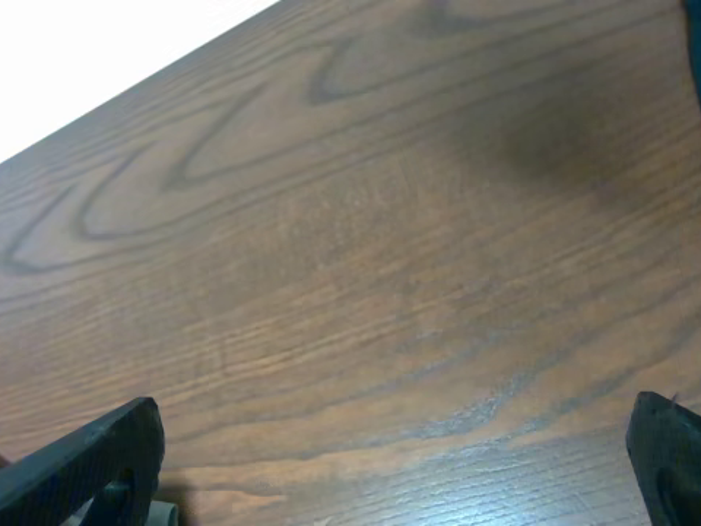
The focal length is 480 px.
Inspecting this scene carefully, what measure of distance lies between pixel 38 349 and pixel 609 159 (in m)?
0.46

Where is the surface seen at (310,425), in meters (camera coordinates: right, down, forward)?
(-0.024, 0.101, 0.297)

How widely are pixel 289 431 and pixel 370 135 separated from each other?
198 millimetres

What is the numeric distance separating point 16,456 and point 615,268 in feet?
1.54

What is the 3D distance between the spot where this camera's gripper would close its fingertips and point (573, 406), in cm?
18.0

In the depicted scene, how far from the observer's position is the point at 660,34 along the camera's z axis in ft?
0.80

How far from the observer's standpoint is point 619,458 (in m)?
0.22

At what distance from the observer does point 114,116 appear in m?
0.43

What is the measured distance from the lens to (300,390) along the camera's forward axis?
304mm

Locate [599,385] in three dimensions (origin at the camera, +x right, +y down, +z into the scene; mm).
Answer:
(127, 62, 230)

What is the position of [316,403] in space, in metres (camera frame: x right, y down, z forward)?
(-0.021, 0.088, 0.298)

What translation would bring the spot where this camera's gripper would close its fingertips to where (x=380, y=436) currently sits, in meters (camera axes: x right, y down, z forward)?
(0.010, 0.067, 0.182)

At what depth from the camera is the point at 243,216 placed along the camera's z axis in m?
0.35

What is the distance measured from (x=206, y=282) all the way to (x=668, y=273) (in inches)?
11.53

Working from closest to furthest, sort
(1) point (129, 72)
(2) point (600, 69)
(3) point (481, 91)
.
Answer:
(2) point (600, 69)
(3) point (481, 91)
(1) point (129, 72)

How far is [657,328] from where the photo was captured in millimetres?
223

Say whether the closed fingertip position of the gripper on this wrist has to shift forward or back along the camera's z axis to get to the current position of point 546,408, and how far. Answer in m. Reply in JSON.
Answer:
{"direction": "forward", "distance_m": 0.145}

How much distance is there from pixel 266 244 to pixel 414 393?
0.472 feet

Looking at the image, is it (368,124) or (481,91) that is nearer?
(481,91)

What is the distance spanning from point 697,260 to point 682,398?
6.8 cm

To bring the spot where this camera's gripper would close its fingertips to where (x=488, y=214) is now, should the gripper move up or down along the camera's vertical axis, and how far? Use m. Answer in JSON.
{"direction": "up", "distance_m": 0.063}

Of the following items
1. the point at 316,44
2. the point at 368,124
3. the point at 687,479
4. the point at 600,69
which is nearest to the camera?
the point at 687,479

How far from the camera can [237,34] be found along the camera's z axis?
0.38 meters

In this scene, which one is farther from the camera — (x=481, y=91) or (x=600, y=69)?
(x=481, y=91)

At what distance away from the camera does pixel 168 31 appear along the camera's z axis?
1.199 ft

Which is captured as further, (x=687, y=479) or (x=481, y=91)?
(x=481, y=91)

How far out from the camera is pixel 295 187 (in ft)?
1.09
